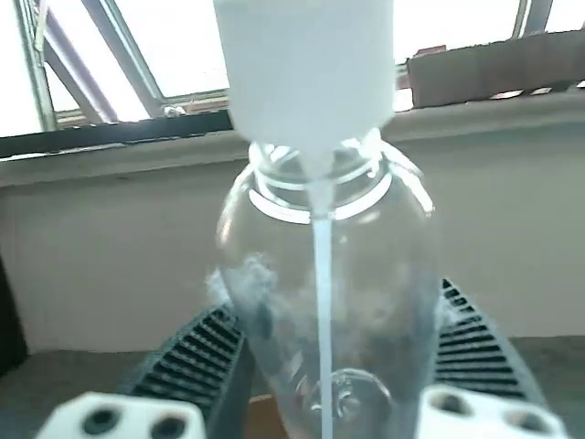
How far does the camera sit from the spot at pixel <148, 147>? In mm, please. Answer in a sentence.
The spot at pixel <148, 147> lies at roughly 458 millimetres from the camera.

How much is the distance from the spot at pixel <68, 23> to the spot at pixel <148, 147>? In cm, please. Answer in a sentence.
The straight-line distance between the spot at pixel <68, 23> and the spot at pixel <148, 147> is 55.8 centimetres.

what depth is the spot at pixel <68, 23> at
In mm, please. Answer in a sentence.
Along the camera's viewing axis, the spot at pixel <68, 23> is 821 millimetres out.

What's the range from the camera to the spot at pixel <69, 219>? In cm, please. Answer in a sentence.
The estimated depth of the spot at pixel <69, 219> from the camera is 53.2 centimetres.

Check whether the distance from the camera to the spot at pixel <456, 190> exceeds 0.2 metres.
Yes.

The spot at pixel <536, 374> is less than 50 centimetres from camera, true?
Yes.

